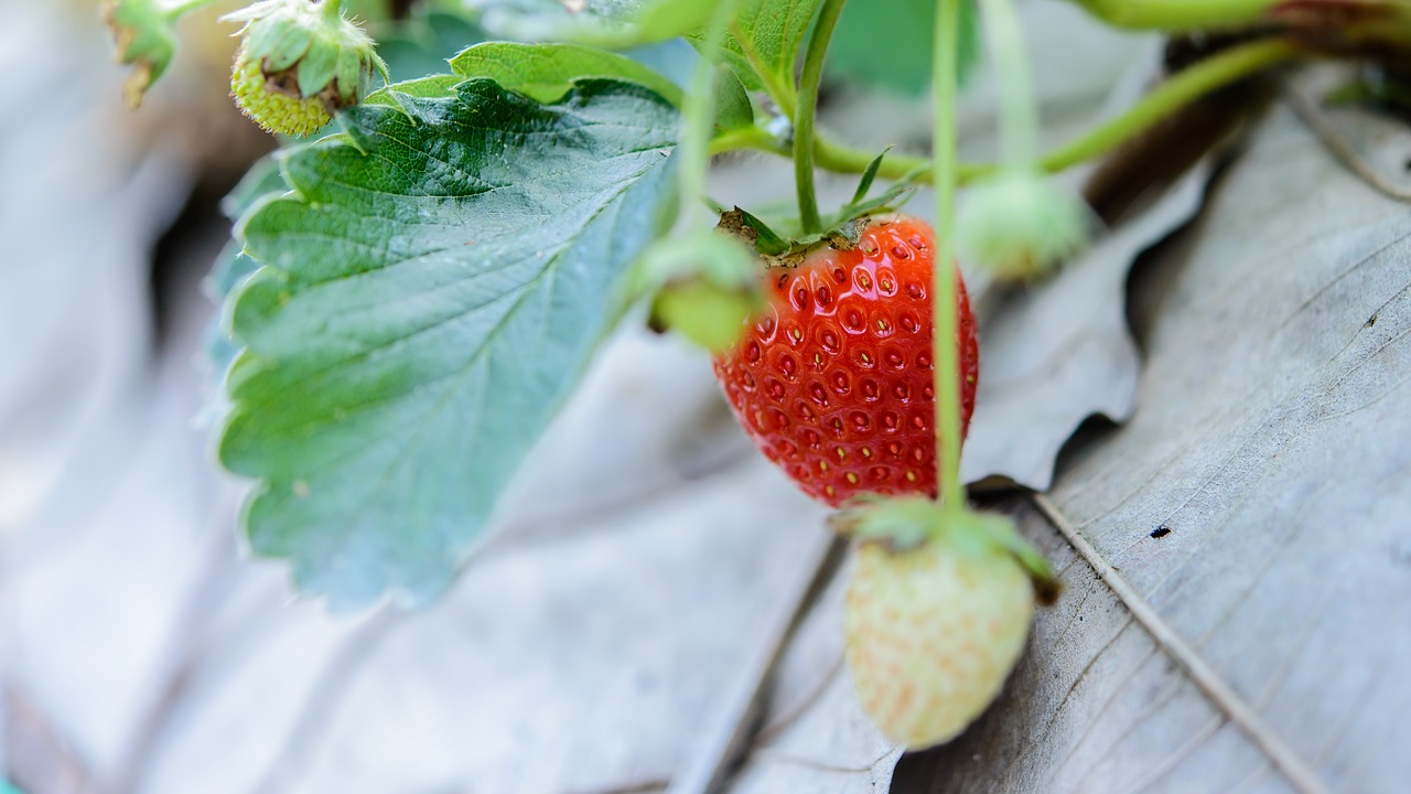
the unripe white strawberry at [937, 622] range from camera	0.149 m.
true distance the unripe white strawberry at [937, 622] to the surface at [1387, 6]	0.143 m.
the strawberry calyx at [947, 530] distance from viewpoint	0.151 m.
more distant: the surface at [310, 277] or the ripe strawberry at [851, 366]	The ripe strawberry at [851, 366].
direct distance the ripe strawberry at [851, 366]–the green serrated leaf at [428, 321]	0.051 m.
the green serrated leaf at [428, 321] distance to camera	0.163 m.
